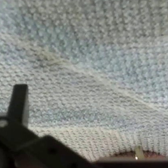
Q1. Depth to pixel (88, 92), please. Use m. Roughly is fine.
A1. 0.20 metres.

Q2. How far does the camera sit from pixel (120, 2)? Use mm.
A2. 143 millimetres.

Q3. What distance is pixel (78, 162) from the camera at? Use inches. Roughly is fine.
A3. 3 inches.

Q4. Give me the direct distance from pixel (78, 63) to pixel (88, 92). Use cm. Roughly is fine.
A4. 3 centimetres.

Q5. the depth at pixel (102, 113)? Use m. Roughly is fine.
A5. 0.21 metres.

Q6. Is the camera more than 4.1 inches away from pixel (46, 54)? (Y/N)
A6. Y.

